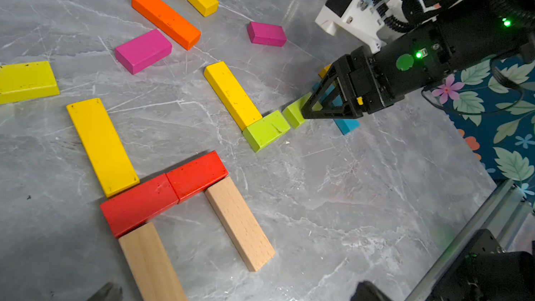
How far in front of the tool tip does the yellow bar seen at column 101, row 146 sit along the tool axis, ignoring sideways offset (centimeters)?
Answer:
Roughly 13.9 centimeters.
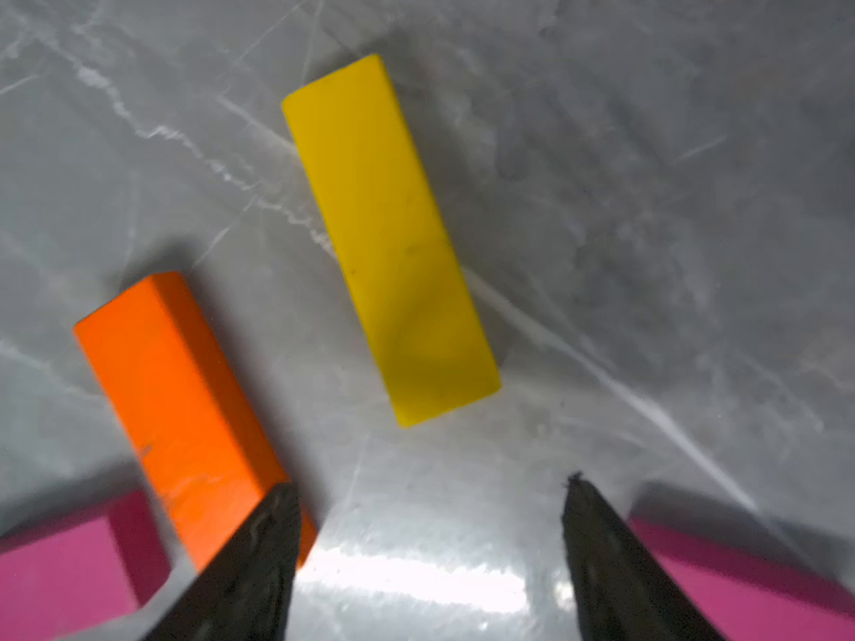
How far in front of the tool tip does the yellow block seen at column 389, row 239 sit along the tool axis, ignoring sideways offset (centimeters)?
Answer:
Roughly 4.8 centimeters.
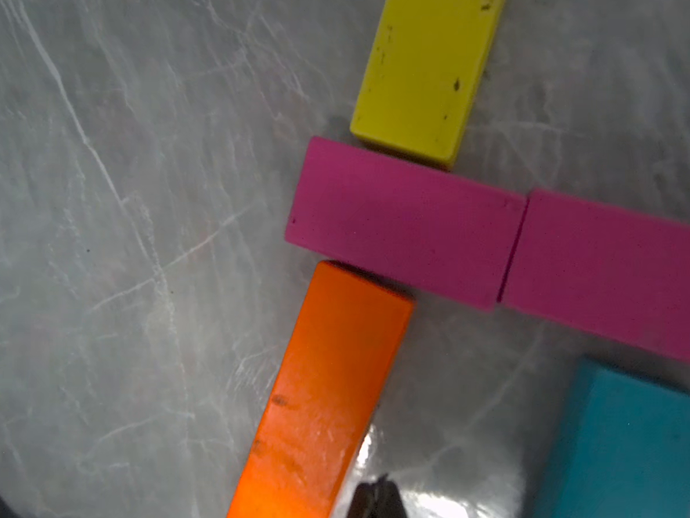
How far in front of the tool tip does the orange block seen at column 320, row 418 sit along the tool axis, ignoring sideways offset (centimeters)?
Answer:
Roughly 2.0 centimeters.
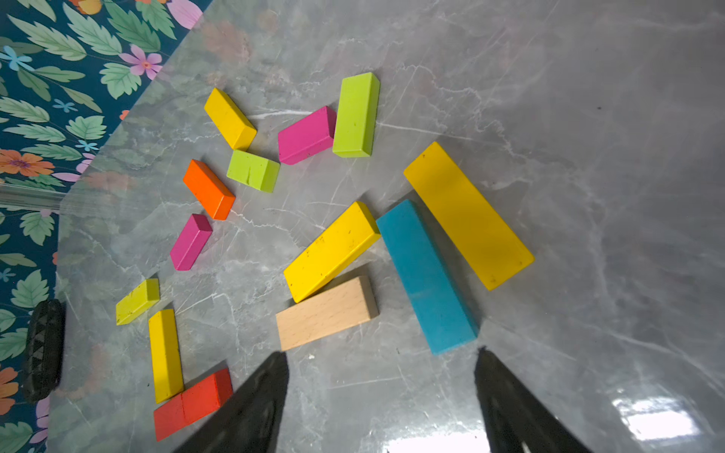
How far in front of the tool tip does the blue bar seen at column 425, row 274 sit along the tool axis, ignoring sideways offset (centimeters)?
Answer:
Roughly 6.8 centimeters.
